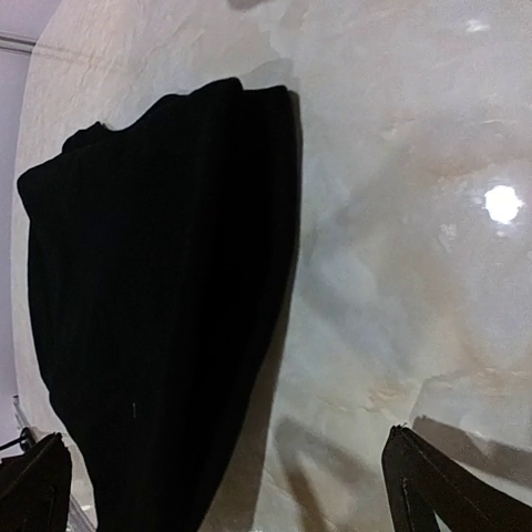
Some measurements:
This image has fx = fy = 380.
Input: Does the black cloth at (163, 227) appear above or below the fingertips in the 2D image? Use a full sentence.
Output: The black cloth at (163, 227) appears above the fingertips in the 2D image.
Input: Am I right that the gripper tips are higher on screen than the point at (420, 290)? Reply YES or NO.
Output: NO.
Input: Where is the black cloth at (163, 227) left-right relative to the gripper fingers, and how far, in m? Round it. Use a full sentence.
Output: The lateral move that lines the hand up with the black cloth at (163, 227) is 0.03 meters to the left.
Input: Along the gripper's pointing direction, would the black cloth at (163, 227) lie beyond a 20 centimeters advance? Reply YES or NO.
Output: NO
